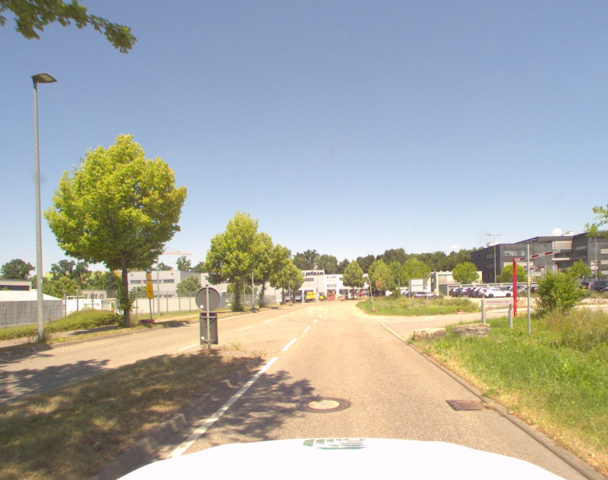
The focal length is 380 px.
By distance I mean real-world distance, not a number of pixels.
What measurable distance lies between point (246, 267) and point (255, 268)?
4.19m

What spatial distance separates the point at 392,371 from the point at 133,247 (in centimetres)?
1382

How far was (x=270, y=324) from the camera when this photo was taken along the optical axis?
2116 centimetres

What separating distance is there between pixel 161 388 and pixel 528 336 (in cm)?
831

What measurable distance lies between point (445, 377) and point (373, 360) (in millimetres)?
2144

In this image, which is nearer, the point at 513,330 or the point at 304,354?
the point at 304,354

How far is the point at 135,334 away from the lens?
15828mm

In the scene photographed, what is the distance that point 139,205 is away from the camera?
17.2 m

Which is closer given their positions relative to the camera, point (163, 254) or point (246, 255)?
point (163, 254)

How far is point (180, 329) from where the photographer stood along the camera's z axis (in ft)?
59.9

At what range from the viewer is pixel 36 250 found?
40.4ft

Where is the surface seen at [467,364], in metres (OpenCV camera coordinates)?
(3.24, 2.42, 7.15)

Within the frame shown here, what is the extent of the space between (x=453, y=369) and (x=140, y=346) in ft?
30.2

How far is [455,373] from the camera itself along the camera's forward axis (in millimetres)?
6709

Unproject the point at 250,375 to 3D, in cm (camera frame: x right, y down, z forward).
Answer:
(-103, 258, 718)

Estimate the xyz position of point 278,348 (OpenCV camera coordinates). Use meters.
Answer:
(-0.73, 3.12, 10.93)

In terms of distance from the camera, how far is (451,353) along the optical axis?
8.63 metres

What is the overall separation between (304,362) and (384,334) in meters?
7.18

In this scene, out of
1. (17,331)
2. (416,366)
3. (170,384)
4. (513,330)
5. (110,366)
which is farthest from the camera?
(17,331)

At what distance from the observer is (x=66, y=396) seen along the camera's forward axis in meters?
5.30

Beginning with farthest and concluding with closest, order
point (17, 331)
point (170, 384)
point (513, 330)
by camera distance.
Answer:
point (17, 331), point (513, 330), point (170, 384)

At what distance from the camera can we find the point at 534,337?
9.72 m

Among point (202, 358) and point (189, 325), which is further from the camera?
point (189, 325)
